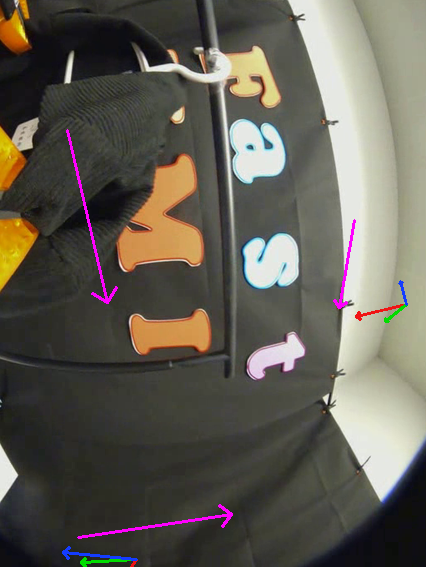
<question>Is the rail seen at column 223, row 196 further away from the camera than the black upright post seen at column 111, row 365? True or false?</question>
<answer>False.</answer>
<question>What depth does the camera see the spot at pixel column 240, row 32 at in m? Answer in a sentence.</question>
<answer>Seen from the camera, the spot at pixel column 240, row 32 lies at a depth of 0.789 m.</answer>
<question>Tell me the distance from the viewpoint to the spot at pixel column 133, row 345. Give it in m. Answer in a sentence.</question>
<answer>The range from the camera to the spot at pixel column 133, row 345 is 0.975 m.</answer>
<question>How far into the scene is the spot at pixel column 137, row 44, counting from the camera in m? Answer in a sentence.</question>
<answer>The spot at pixel column 137, row 44 lies at roughly 0.191 m from the camera.</answer>
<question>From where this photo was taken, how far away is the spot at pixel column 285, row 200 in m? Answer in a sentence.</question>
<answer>The z-distance from the camera to the spot at pixel column 285, row 200 is 0.980 m.</answer>
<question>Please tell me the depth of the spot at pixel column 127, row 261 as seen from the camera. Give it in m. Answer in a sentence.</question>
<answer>The camera is separated from the spot at pixel column 127, row 261 by 0.873 m.</answer>
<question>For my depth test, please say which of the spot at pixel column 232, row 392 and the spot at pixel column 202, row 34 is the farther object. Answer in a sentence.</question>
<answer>Between the spot at pixel column 232, row 392 and the spot at pixel column 202, row 34, the one lying at greater depth is the spot at pixel column 232, row 392.</answer>
